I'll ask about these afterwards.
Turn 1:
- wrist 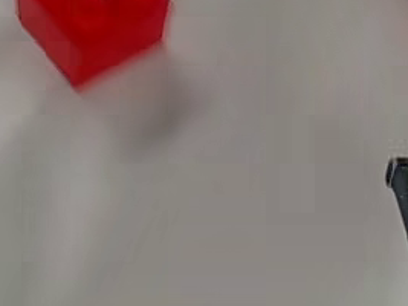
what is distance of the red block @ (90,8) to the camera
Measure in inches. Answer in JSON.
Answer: {"estimate_in": 6.5}
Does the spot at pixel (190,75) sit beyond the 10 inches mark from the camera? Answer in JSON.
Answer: {"estimate": false}
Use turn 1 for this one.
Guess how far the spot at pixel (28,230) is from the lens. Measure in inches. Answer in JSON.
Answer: {"estimate_in": 5.9}
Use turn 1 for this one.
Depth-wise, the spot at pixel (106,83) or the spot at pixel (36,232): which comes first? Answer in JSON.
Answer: {"estimate": "spot at pixel (36,232)"}
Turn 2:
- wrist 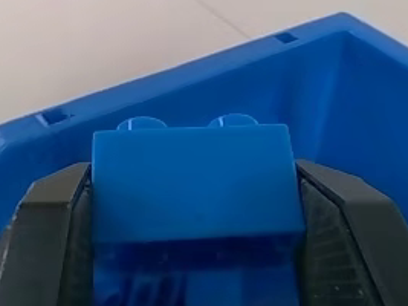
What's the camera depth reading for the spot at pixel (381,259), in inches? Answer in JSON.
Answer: {"estimate_in": 2.7}
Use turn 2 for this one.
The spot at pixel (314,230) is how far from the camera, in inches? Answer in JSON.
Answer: {"estimate_in": 3.4}
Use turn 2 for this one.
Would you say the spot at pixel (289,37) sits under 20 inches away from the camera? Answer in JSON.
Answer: {"estimate": true}
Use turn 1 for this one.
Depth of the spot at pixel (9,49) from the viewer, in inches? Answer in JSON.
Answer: {"estimate_in": 7.0}
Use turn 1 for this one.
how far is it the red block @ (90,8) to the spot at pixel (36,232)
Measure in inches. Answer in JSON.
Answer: {"estimate_in": 2.5}
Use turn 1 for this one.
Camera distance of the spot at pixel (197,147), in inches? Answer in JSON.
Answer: {"estimate_in": 6.9}
